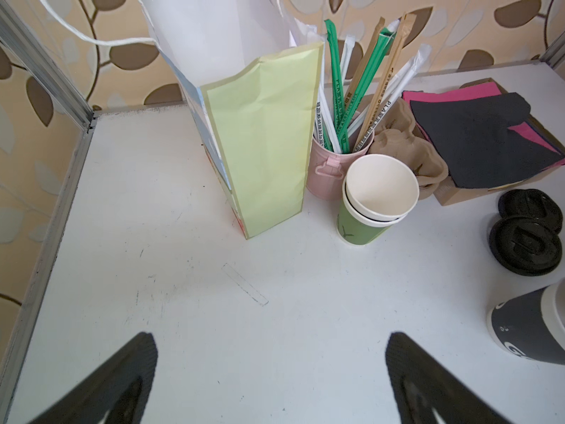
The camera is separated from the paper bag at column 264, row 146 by 0.248 meters.
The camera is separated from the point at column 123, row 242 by 0.396 meters.
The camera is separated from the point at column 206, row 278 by 0.371 meters.
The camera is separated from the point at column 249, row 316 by 0.346 meters.
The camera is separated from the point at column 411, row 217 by 0.421 meters.
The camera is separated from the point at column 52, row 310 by 0.346 meters.
